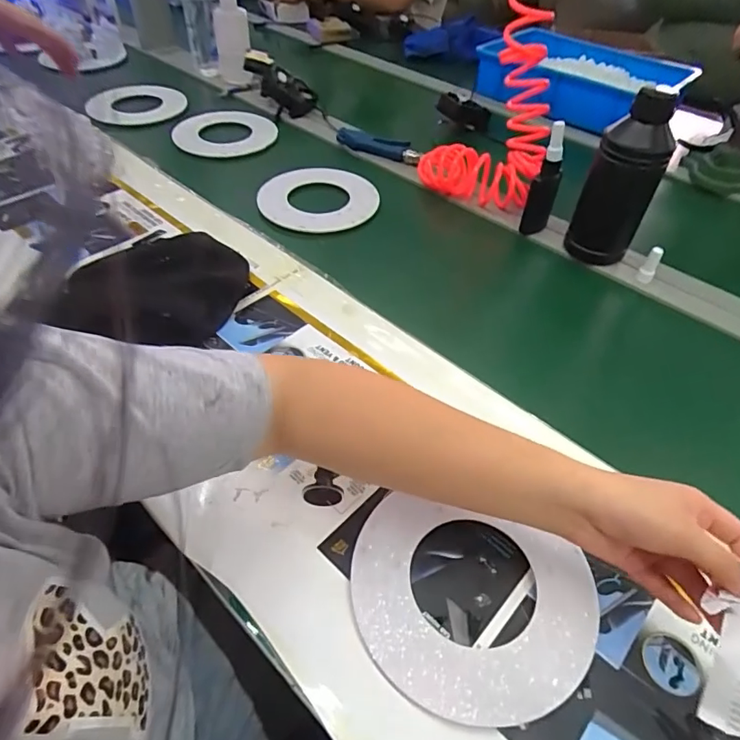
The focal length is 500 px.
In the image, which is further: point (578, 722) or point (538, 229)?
point (538, 229)

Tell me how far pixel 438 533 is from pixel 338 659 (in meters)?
0.129

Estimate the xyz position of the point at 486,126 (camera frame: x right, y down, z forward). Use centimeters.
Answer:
(24.3, -50.9, 105.3)

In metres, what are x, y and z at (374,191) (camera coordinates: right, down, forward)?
(0.007, -0.304, 0.859)

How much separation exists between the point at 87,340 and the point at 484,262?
0.619 meters

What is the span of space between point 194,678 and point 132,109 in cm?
111.5

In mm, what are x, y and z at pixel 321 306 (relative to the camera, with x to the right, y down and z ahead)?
(-62, -82, 647)

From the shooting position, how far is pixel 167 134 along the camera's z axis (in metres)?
1.008

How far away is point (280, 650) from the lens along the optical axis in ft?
1.255

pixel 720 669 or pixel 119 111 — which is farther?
pixel 119 111

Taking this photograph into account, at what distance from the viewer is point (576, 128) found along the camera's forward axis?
1057 millimetres

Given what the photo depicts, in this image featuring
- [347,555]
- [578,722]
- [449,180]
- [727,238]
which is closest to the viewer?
[578,722]

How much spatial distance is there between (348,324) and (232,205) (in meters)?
0.384

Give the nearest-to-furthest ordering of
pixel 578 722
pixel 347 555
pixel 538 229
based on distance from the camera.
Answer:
pixel 578 722 < pixel 347 555 < pixel 538 229

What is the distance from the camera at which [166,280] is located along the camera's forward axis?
1.895 ft

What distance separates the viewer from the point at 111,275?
0.566 metres

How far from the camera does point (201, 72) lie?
1.364 metres

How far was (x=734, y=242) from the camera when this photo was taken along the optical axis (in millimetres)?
1034

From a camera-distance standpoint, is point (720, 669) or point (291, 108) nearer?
point (720, 669)

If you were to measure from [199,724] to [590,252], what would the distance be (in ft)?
2.422

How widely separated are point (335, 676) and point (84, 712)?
17.3cm

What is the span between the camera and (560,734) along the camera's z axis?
1.143 ft

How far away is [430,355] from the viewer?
586 mm
